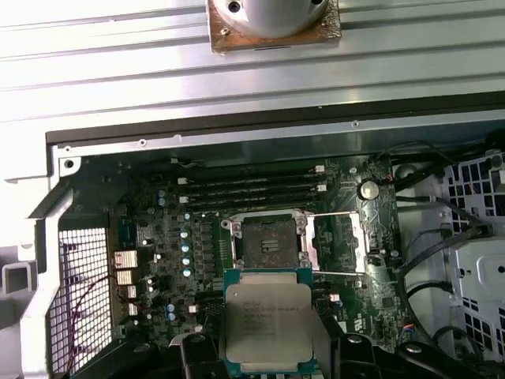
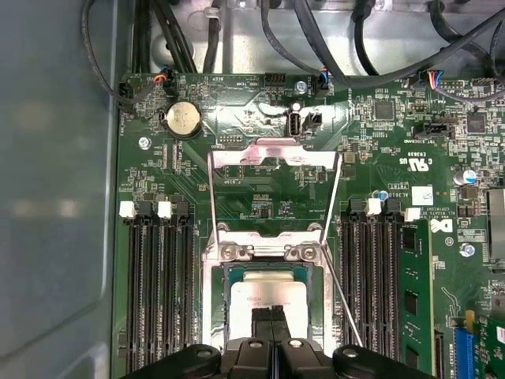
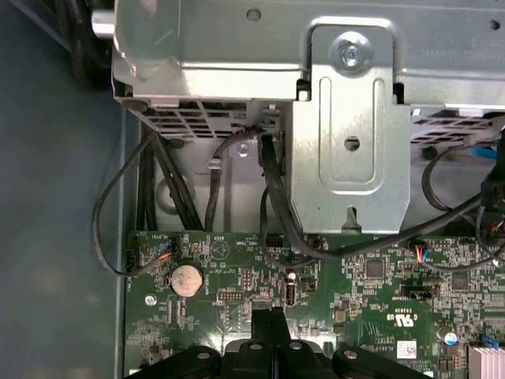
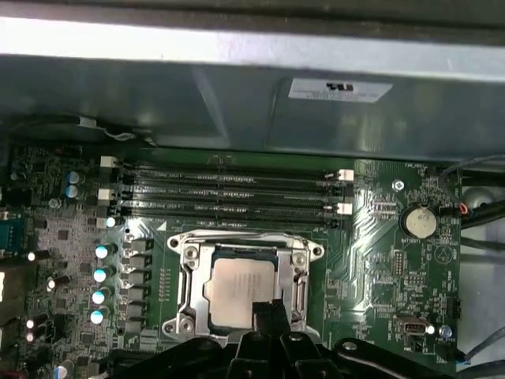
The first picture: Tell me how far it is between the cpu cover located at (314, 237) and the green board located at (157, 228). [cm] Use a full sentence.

The vector from the cpu cover located at (314, 237) to the green board located at (157, 228) has a length of 17.3cm.

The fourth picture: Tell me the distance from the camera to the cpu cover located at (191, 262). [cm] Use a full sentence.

The camera depth at the cpu cover located at (191, 262) is 20.2cm.

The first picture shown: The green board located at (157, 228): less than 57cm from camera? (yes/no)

Yes.

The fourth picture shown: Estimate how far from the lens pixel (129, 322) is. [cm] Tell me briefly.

The estimated depth of pixel (129, 322) from the camera is 19.7cm.

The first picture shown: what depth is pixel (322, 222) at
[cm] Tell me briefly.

The range from the camera to pixel (322, 222) is 34.4cm.

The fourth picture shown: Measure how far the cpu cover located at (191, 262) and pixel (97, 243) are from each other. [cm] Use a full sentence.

In the real scene, the cpu cover located at (191, 262) and pixel (97, 243) are separated by 6.4cm, point to point.

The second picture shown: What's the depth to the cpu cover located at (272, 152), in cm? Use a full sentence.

The distance between the camera and the cpu cover located at (272, 152) comes out to 14.0cm.

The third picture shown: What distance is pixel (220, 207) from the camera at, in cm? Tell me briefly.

The estimated depth of pixel (220, 207) from the camera is 22.0cm.

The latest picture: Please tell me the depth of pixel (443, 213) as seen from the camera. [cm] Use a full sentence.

From the look of it, pixel (443, 213) is 20.7cm from the camera.

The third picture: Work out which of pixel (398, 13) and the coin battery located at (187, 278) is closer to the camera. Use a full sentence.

Comparing how far pixel (398, 13) and the coin battery located at (187, 278) are from the camera, the nearer is pixel (398, 13).

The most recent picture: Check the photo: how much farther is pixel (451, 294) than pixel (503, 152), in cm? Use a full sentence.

The camera's distance to pixel (451, 294) is greater than its distance to pixel (503, 152) by 4.0cm.

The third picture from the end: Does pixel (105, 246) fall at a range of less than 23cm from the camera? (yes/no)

Yes.

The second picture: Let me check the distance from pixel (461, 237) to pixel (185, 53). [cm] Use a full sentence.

The segment joining pixel (461, 237) and pixel (185, 53) has a length of 20.8cm.

